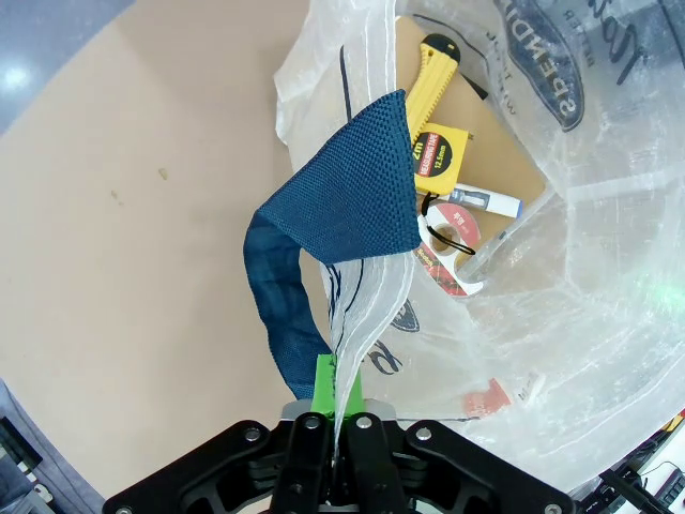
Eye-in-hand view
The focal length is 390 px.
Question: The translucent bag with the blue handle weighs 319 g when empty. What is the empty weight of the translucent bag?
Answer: The translucent bag weighs 319 g when empty.

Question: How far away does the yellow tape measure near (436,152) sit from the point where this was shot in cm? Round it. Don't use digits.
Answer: twenty-seven centimetres

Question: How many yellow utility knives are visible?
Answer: There is one yellow utility knife.

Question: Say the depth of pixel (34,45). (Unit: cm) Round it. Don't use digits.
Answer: twenty-nine centimetres

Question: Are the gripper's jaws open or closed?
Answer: The gripper is closed on the edge of the plastic bag.

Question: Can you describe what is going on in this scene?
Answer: A gripper is holding the edge of a translucent plastic bag with a blue fabric handle above a tan surface. The bag is open, showing a few small items inside, including a yellow cutter, a measuring tape and a roll of tape.

